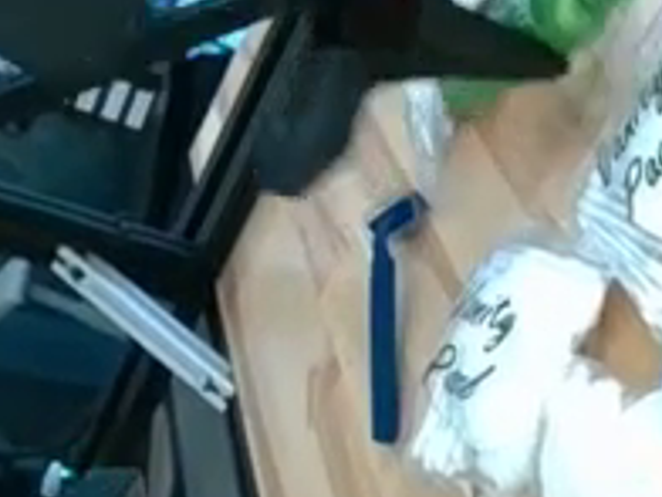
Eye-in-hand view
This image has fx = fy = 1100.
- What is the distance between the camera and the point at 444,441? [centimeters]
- Around 39.9 centimeters.
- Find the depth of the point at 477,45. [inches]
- It's 14.7 inches away.
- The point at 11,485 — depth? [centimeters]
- 83.5 centimeters, roughly.
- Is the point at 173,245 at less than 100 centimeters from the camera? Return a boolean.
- True
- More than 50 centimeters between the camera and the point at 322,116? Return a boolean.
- False
